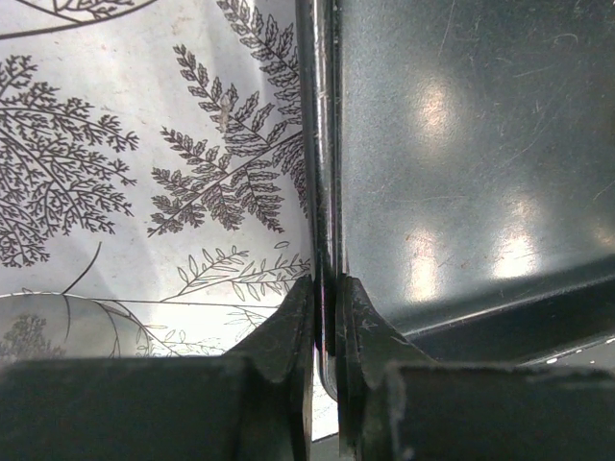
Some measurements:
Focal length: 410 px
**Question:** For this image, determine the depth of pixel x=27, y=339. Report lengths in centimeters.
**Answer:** About 12.2cm.

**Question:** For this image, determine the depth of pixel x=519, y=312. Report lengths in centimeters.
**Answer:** About 19.3cm.

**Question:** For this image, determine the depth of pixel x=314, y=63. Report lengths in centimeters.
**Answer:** About 10.7cm.

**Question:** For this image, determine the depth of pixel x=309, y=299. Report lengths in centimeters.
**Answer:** About 11.6cm.

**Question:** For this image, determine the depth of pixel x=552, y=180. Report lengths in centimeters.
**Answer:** About 15.5cm.

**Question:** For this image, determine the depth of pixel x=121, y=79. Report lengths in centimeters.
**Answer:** About 10.2cm.

